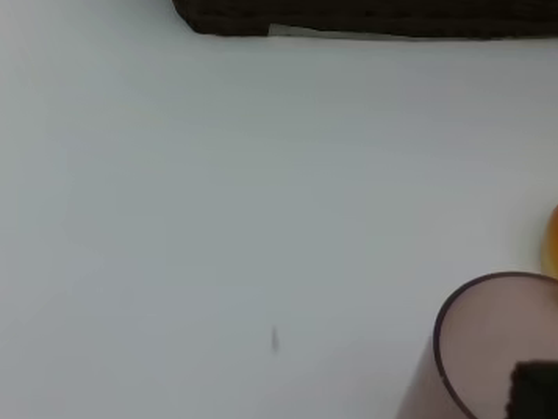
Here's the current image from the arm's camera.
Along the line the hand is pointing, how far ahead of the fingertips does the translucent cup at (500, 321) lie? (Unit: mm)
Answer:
186 millimeters.
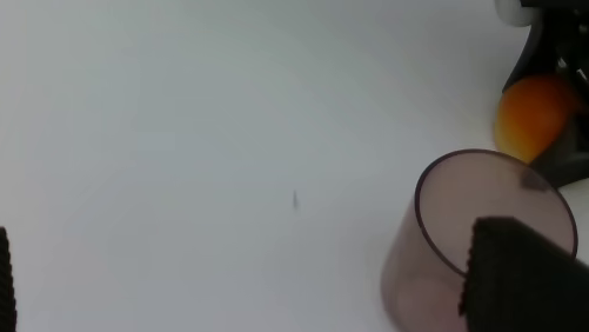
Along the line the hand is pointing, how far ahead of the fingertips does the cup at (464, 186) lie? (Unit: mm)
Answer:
186 millimeters.
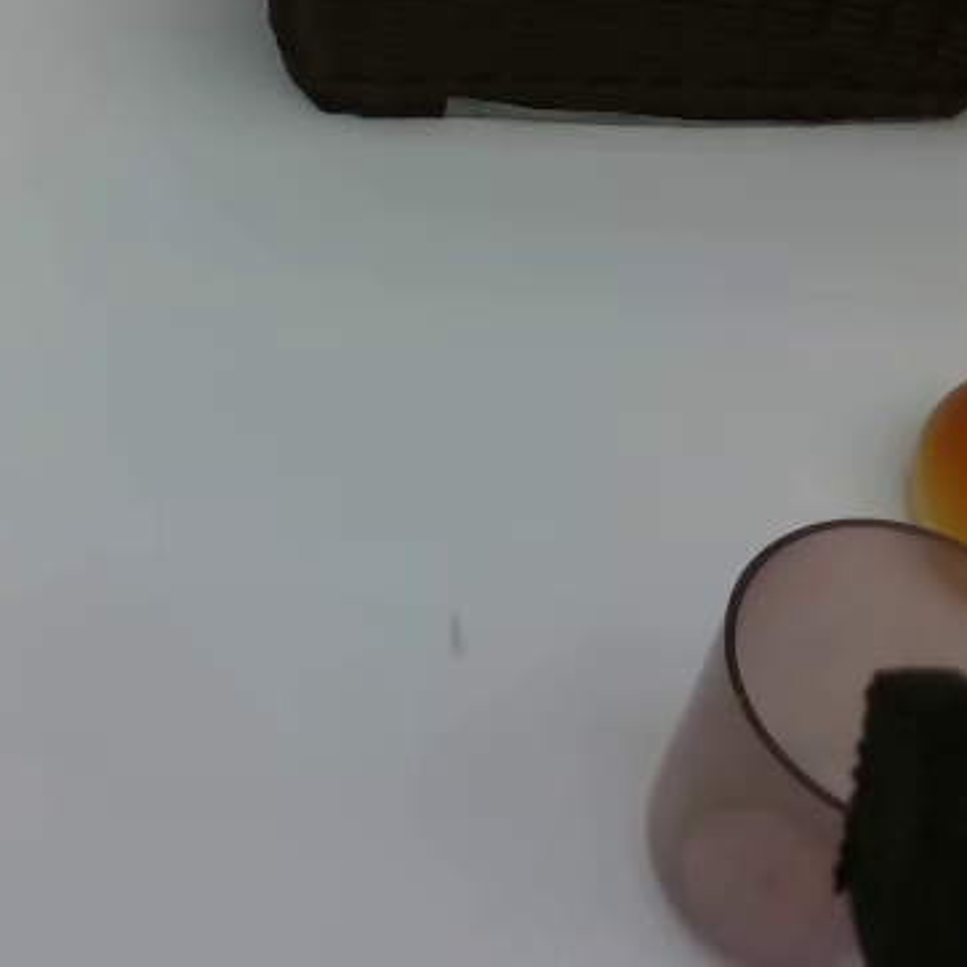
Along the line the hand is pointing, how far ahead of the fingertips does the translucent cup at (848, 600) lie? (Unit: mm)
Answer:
186 millimeters.
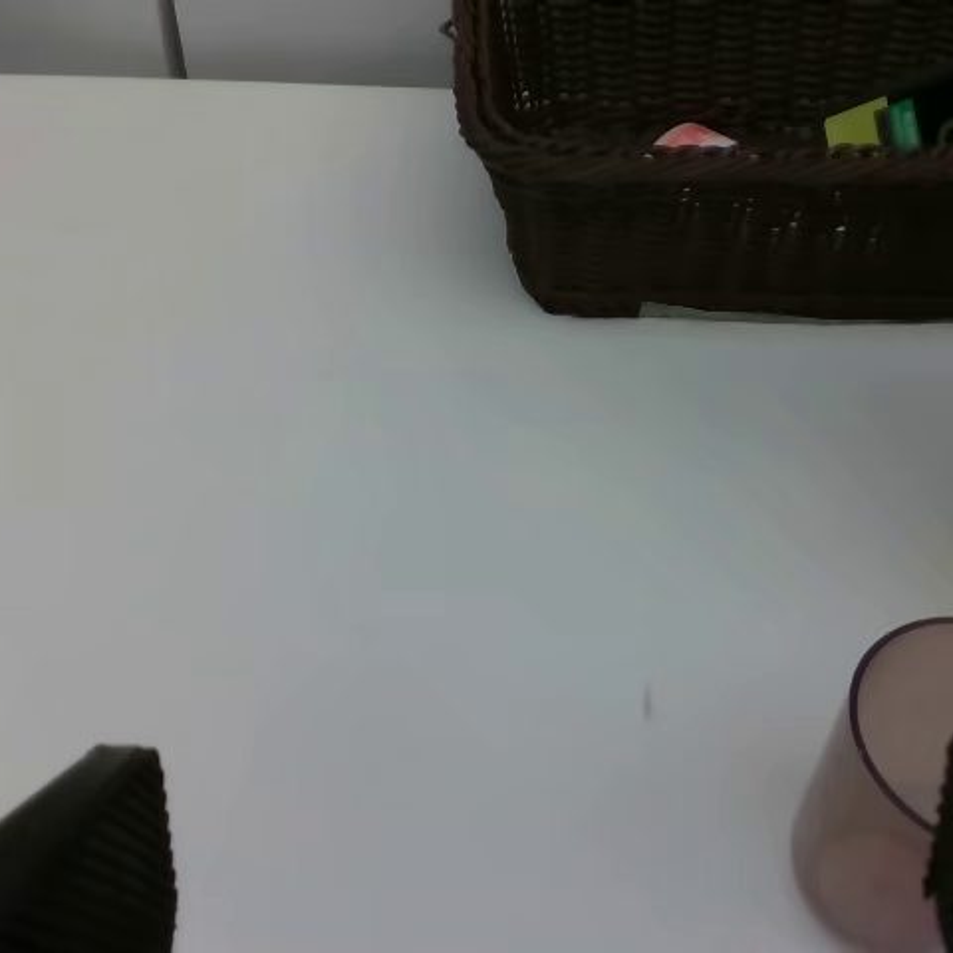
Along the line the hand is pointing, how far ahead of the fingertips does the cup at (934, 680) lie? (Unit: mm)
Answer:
186 millimeters.
